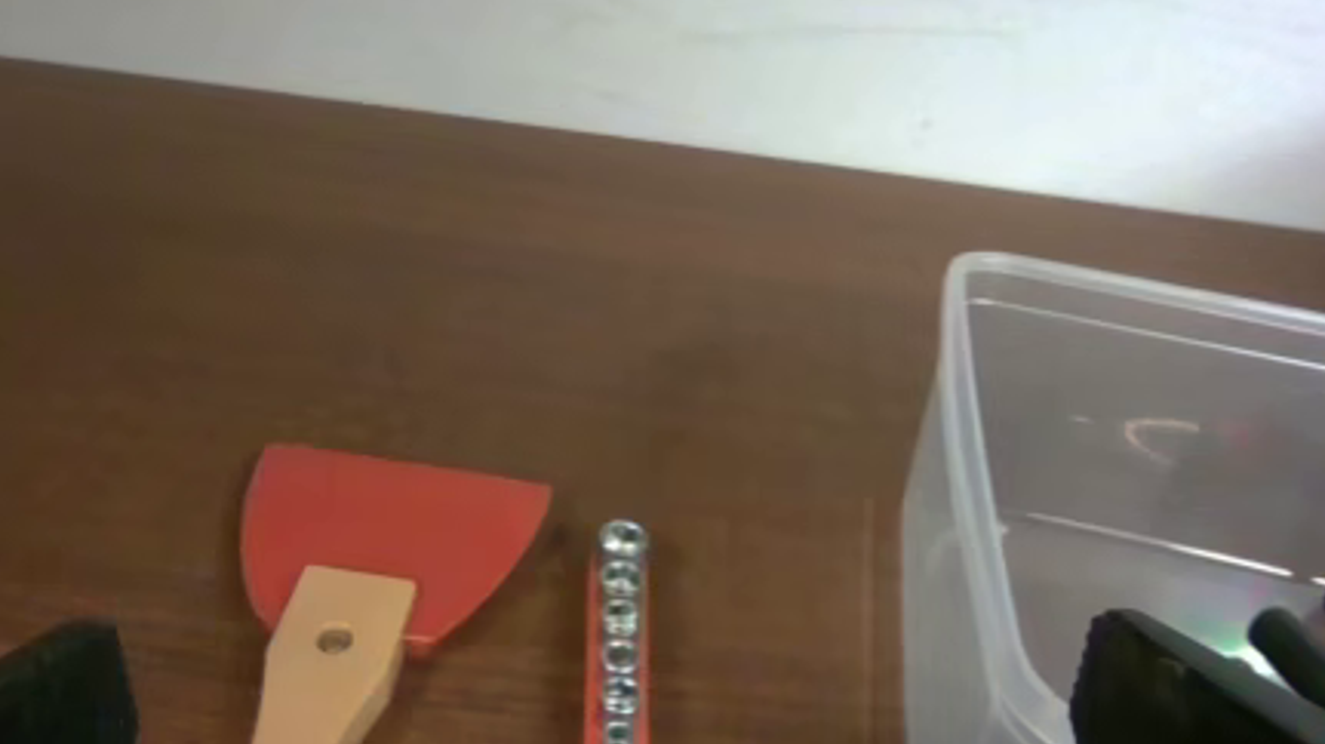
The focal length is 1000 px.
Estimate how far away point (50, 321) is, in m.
0.406
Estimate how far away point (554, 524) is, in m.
0.342
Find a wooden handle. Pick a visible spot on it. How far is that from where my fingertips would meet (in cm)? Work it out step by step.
Where the fingertips would meet: pixel (600, 669), depth ≈ 9.5 cm
Wooden handle: pixel (339, 634), depth ≈ 27.7 cm
Forward = object depth − fingertip depth = 27.7 − 9.5 = 18.2 cm
Right of the fingertips ≈ -7.4 cm
Down from the fingertips ≈ 5.5 cm
Distance = √(forward² + right² + down²) = √(18.2² + (-7.4)² + 5.5²) = 20.4 cm
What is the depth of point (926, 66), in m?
0.585
